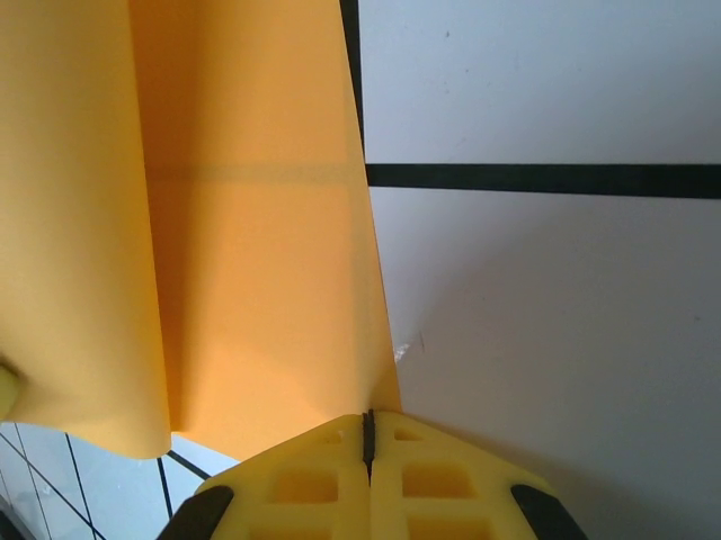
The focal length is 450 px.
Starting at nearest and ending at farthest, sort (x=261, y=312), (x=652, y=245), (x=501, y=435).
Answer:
1. (x=652, y=245)
2. (x=501, y=435)
3. (x=261, y=312)

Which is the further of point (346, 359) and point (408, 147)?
point (346, 359)

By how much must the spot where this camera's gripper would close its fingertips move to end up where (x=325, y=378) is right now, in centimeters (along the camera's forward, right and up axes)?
(0.6, -1.0, 1.1)

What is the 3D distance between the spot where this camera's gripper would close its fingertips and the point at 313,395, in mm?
18

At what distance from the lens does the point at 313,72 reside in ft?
0.26

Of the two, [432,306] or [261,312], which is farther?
[261,312]

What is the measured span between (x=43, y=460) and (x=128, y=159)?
0.29 metres

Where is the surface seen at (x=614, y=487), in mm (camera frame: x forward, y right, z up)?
(67, 39, -32)

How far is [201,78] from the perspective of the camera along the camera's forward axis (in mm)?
97

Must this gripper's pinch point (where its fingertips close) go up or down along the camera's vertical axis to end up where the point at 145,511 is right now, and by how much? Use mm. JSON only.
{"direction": "down", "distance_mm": 70}

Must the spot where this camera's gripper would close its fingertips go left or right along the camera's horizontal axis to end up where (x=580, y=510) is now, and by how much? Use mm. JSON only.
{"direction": "right", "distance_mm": 34}

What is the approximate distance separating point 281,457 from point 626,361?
0.05m

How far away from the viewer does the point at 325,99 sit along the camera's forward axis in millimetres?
79

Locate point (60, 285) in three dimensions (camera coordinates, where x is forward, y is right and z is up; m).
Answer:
(0.095, -0.065, -0.002)

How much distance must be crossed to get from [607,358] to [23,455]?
0.39 m

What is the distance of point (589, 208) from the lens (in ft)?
0.19

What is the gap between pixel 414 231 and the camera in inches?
3.00

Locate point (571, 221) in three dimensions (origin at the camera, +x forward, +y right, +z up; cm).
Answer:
(6.1, 2.9, 0.7)

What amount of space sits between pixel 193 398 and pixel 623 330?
0.401 ft

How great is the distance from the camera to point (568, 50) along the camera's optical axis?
0.183 ft

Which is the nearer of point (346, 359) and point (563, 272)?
point (563, 272)

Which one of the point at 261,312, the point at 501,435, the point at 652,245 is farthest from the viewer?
the point at 261,312

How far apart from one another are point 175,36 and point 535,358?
99mm

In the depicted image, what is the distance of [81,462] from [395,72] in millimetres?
260

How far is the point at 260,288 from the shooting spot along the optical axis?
10.4cm

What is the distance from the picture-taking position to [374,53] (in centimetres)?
7.2

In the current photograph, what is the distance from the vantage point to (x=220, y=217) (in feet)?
0.35
